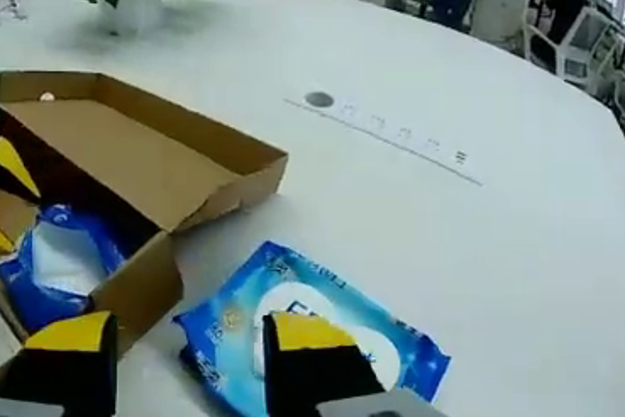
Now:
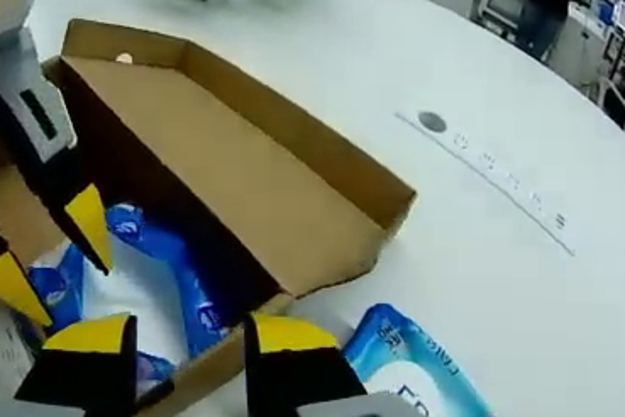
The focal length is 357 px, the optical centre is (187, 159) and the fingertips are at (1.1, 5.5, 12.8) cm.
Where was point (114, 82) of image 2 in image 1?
[40, 116]
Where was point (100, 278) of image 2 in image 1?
[44, 256]
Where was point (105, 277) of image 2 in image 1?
[48, 255]
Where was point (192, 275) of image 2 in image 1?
[111, 243]
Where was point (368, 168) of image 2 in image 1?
[240, 141]
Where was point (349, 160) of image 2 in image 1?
[222, 137]
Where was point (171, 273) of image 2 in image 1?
[94, 244]
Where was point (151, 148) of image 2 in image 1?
[71, 159]
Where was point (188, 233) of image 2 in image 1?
[104, 213]
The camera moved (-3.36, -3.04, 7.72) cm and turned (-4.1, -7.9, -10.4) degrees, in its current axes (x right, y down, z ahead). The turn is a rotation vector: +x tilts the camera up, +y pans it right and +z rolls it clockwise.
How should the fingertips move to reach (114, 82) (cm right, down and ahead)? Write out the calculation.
Same point in image 1: (40, 116)
Lens distortion: too large to triangulate
Estimated depth ~ 30.0 cm
Right of the camera ~ -6.3 cm
Down from the camera ~ -6.7 cm
From the fingertips = (right, down, depth) - fingertips = (-6.3, -6.7, 30.0) - (1.1, 5.5, 12.8) = (-7.4, -12.2, 17.2) cm
Between the fingers? no
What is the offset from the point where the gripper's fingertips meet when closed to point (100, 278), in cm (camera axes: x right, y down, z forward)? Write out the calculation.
Same point in image 1: (44, 256)
Lens distortion: large, but it has little effect on this depth
Without the rotation = (44, 256) rotated by (4.1, 7.9, 10.4) degrees = (88, 204)
Parallax in y = 204 - 278 = -74 px
Pixels from centre = 204 - 159 = 45 px
Depth = (focal length * move down - pixels from centre * move ahead) / parallax = (357 * (-3.04) - 45 * 7.72) / (-74) = (-1085.28 - 347.4) / (-74) = -1432.68 / (-74) = 19.4 cm
Right of the camera ~ -5.0 cm
Down from the camera ~ 6.9 cm
From the fingertips = (right, down, depth) - fingertips = (-5.0, 6.9, 19.4) - (1.1, 5.5, 12.8) = (-6.1, 1.4, 6.6) cm
Between the fingers? no
